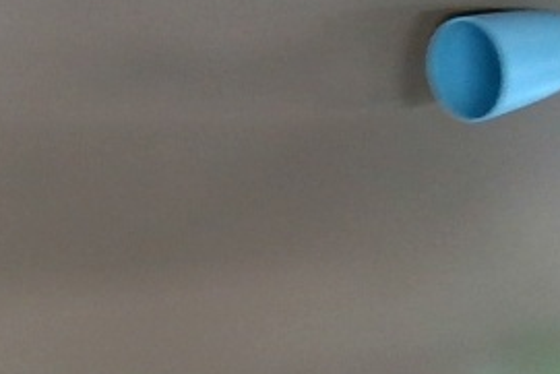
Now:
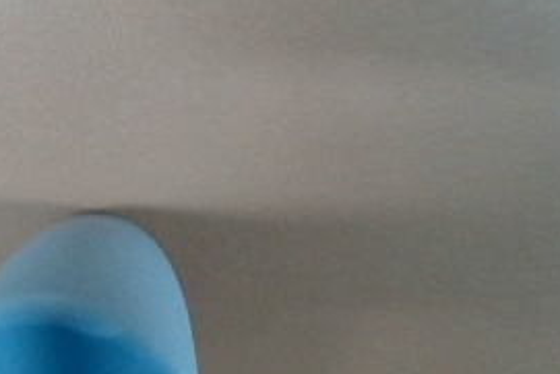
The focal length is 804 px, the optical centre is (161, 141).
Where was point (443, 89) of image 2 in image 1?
out of view
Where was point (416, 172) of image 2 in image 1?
out of view
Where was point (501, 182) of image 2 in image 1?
out of view
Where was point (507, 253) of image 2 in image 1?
out of view
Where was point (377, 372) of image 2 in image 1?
[70, 13]
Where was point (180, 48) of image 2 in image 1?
out of view
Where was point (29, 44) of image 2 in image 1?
out of view
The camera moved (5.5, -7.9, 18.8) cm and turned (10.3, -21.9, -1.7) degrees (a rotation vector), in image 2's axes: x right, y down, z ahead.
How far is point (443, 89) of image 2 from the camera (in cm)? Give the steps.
Same point in image 1: out of view, so can't triangulate
Depth ≈ 28.8 cm
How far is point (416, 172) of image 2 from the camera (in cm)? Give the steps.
Same point in image 1: out of view, so can't triangulate
Depth ≈ 29.5 cm
